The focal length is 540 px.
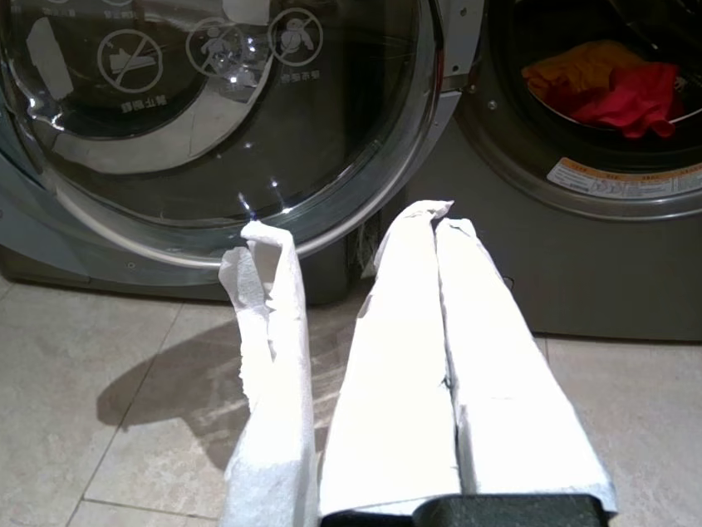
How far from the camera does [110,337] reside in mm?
1018

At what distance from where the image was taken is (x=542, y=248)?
0.822 metres

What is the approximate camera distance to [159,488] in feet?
2.660

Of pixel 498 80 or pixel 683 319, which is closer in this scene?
pixel 498 80

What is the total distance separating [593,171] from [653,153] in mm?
82

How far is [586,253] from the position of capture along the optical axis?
81.5 centimetres

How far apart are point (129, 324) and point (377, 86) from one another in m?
0.646

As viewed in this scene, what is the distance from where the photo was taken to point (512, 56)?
0.636 meters

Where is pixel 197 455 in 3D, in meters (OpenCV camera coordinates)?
(-0.236, 0.292, 0.844)

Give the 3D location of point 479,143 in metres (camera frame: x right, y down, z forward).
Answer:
(0.168, -0.159, 0.712)

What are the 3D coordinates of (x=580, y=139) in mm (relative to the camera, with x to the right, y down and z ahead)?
(300, -164, 701)

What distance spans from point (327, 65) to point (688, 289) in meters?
0.662

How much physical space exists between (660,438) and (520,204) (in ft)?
1.432

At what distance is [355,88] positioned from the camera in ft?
2.437

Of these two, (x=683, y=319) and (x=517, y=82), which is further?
(x=683, y=319)

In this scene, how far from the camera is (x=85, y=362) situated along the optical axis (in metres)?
0.980

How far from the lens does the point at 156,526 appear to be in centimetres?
77.1

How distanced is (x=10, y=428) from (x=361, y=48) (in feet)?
2.629

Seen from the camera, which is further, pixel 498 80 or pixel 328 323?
pixel 328 323

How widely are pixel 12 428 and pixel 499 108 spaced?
2.916ft

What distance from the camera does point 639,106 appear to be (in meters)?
0.681
